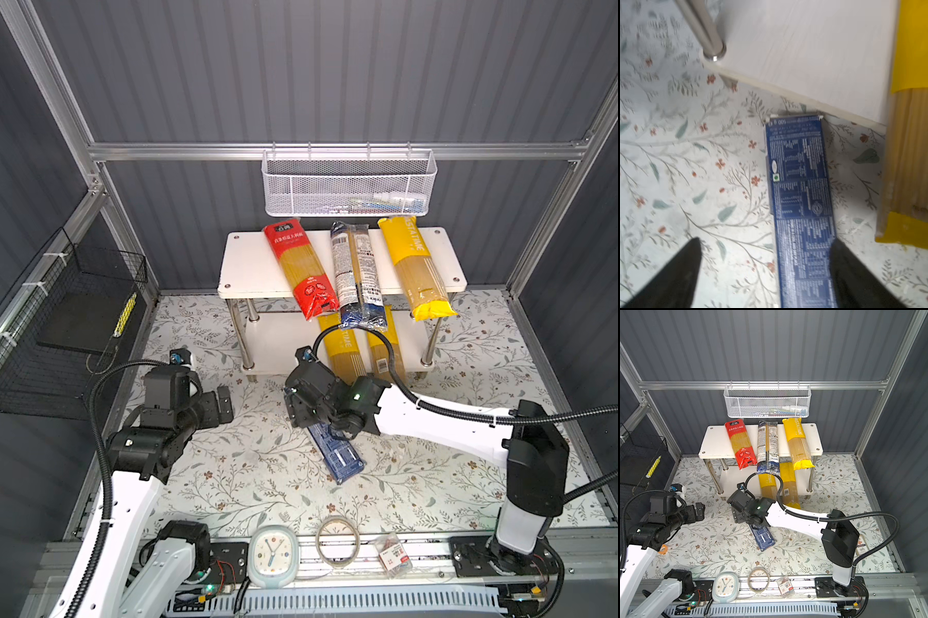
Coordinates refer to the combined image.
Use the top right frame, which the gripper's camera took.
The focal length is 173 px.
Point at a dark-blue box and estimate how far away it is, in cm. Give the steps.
Pixel: (803, 187)
Opposite edges: (773, 215), (832, 208)
Size in pixels = √((832 - 773)² + (215 - 208)²) = 59 px
Real size ≈ 6.8 cm
Distance from the camera = focal length × real size / size in pixels = 173 × 6.8 / 59 = 19.9 cm
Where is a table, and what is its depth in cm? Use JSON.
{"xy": [648, 159], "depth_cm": 27.3}
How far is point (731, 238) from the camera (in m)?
0.234
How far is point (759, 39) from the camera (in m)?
0.216
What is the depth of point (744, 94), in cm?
27.6
